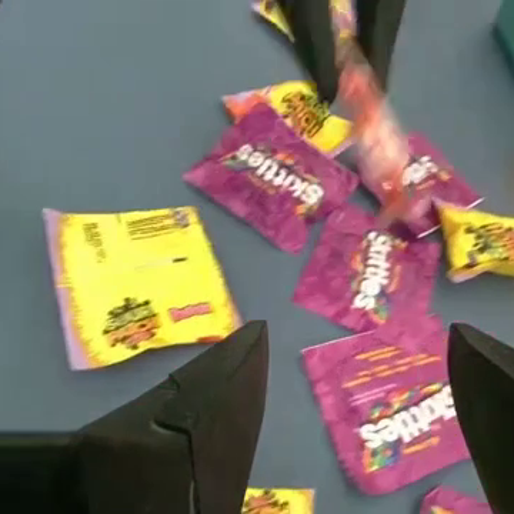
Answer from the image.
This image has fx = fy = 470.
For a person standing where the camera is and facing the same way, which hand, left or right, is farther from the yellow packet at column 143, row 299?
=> right
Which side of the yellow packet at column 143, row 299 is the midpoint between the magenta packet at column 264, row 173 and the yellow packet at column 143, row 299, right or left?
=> right
